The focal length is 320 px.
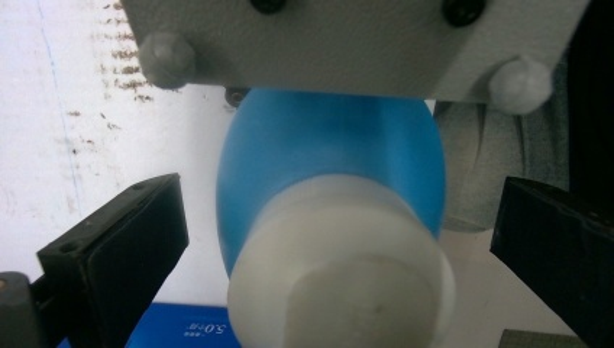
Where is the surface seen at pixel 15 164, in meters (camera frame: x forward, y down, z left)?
(0.265, -0.008, 0.248)

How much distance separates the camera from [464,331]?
42.79 inches

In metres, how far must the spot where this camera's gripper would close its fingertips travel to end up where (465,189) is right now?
0.314

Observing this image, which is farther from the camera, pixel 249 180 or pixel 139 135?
pixel 139 135

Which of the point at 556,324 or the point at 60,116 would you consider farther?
the point at 556,324

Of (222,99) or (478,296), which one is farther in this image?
(478,296)

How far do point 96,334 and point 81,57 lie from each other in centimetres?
24.5

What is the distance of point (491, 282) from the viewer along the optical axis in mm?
1030

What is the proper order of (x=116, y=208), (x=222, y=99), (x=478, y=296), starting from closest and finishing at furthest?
(x=116, y=208) < (x=222, y=99) < (x=478, y=296)

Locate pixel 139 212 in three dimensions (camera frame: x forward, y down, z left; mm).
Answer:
(84, 10, 45)

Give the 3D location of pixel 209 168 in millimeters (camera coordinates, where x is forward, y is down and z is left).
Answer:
(264, -5, 83)

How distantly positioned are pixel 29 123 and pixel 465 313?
1.231 m

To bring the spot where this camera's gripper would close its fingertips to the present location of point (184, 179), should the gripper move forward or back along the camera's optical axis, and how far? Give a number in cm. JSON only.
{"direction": "forward", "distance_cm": 15.4}

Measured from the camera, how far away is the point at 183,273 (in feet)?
0.961

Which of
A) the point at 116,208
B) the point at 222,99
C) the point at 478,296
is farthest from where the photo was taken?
the point at 478,296

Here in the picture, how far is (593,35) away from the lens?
29.9 centimetres

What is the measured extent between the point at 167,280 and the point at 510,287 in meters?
1.129

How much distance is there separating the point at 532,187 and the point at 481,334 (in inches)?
49.69

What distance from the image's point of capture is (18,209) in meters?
0.277

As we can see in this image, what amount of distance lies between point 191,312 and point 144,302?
235 millimetres

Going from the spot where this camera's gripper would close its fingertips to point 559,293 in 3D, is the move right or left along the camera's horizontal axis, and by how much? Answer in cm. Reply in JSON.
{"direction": "right", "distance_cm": 5.9}

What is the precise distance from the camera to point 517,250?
0.098 m

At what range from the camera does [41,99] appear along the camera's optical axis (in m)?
0.249

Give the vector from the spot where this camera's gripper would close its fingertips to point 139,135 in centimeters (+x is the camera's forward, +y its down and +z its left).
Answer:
(14.3, -3.9, 14.7)

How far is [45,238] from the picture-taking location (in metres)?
0.285

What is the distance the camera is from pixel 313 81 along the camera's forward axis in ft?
0.175

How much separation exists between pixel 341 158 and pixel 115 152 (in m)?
0.240
